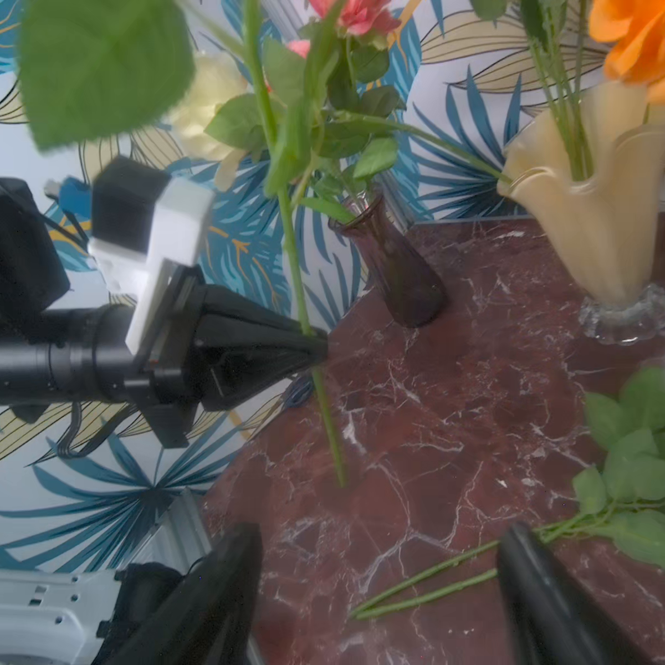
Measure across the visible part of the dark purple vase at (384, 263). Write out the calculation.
Real span ≈ 8.0 cm
Edges: (369, 274), (412, 245)
Span in pixels = √((412 − 369)² + (274 − 245)²) = 52 px
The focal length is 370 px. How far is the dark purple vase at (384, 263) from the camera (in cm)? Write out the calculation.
Distance = focal length × real span / span in pixels = 370 × 8.0 / 52 = 56.9 cm
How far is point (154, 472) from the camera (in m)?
0.695
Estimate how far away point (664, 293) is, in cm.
42.8
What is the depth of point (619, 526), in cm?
31.4
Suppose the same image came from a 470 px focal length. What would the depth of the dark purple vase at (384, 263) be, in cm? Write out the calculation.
Distance = focal length × real span / span in pixels = 470 × 8.0 / 52 = 72.3 cm
